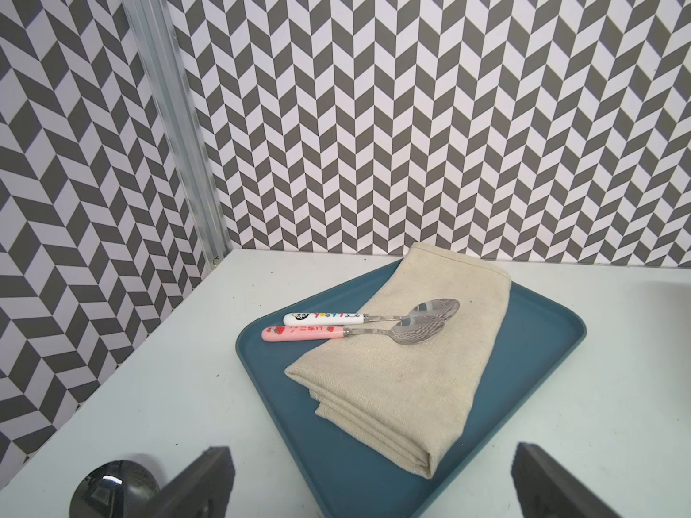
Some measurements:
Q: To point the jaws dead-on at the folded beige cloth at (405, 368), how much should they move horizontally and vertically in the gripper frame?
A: You'd move 2.0 inches to the right and 3.7 inches down.
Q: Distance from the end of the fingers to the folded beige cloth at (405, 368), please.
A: My estimate: 6.7 inches.
